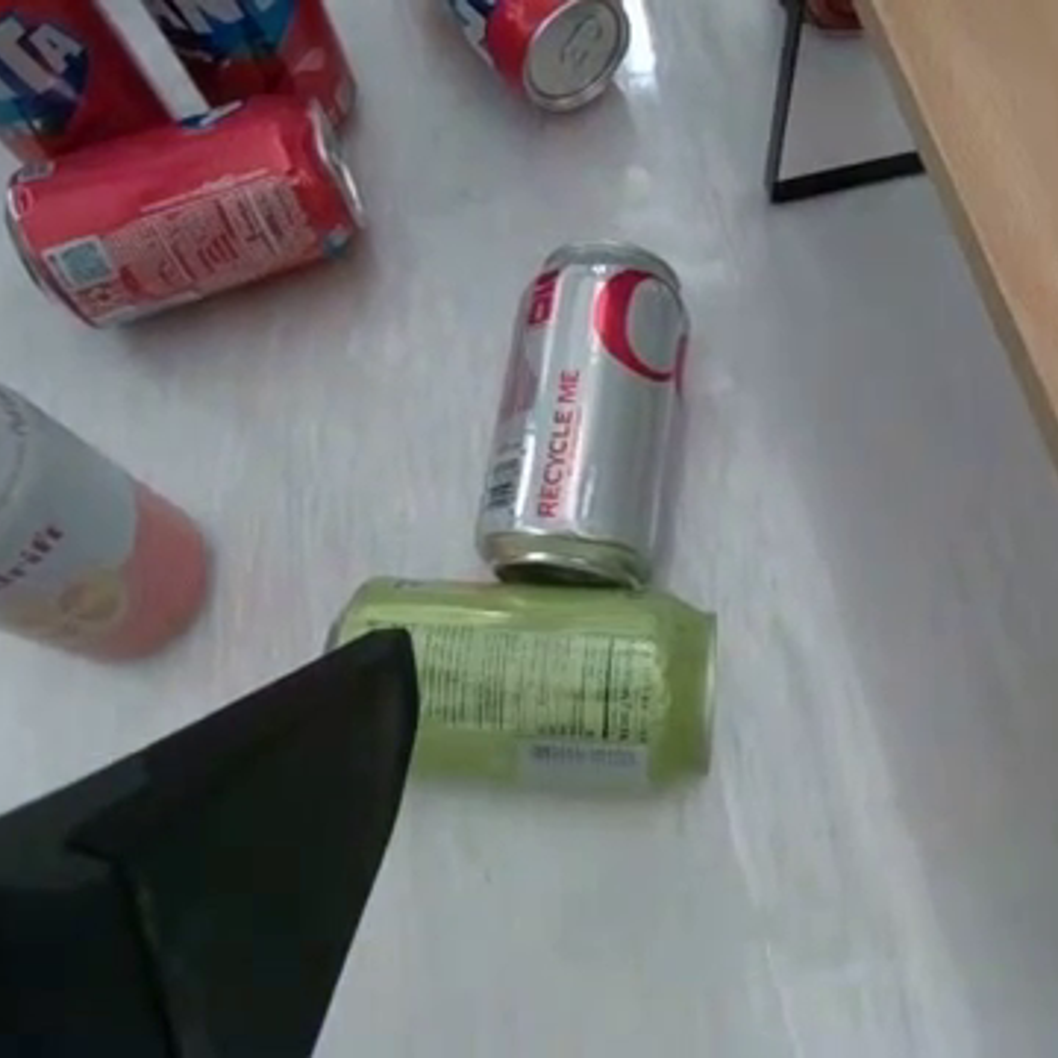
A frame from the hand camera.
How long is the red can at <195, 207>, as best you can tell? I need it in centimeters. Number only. 12.1
